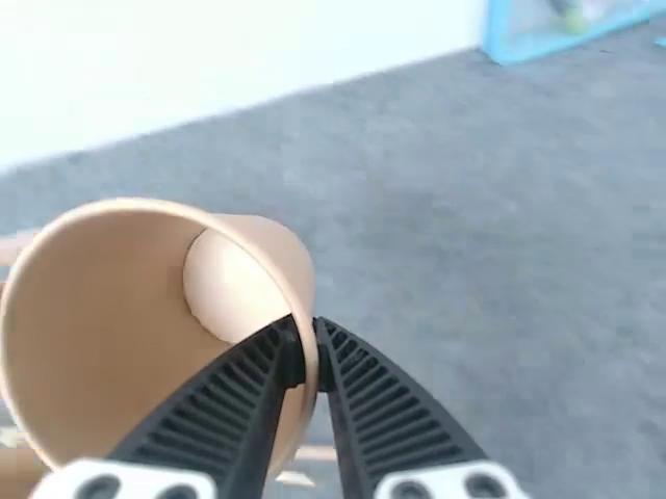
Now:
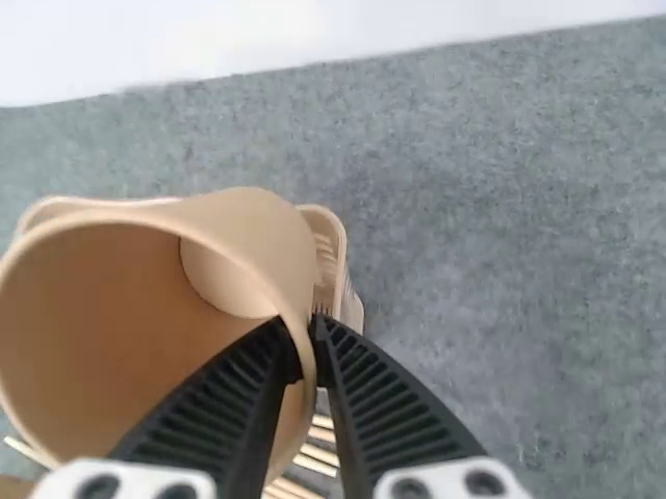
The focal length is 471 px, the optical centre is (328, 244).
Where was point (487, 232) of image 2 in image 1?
[350, 237]
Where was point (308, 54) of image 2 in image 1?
[180, 117]
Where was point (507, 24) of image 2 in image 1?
[340, 71]
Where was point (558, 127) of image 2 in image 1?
[393, 145]
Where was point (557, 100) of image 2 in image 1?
[389, 124]
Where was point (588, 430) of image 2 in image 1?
[454, 383]
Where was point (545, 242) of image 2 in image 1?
[397, 237]
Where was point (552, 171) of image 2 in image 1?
[394, 179]
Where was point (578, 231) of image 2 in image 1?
[421, 223]
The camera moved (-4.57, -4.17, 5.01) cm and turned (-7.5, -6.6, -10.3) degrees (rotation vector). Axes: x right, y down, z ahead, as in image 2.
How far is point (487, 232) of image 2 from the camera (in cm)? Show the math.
Same point in image 1: (350, 237)
Lens distortion: small
Corrected for the turn = (350, 237) rotated by (7.5, 6.6, 10.3) degrees = (412, 184)
Disparity in x = 412 - 487 = -75 px
Pixels from centre = 412 - 328 = 84 px
Depth = (focal length * move right - pixels from centre * move ahead) / disparity = (471 * (-4.57) - 84 * 5.01) / (-75) = (-2152.47 - 420.84) / (-75) = -2573.31 / (-75) = 34.3 cm
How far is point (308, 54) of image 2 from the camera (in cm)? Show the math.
Same point in image 1: (180, 117)
Lens distortion: small
Corrected for the turn = (180, 117) rotated by (7.5, 6.6, 10.3) degrees = (263, 32)
Disparity in x = 263 - 308 = -45 px
Pixels from centre = 263 - 328 = -65 px
Depth = (focal length * move right - pixels from centre * move ahead) / disparity = (471 * (-4.57) - (-65) * 5.01) / (-45) = (-2152.47 - (-325.65)) / (-45) = -1826.82 / (-45) = 40.6 cm
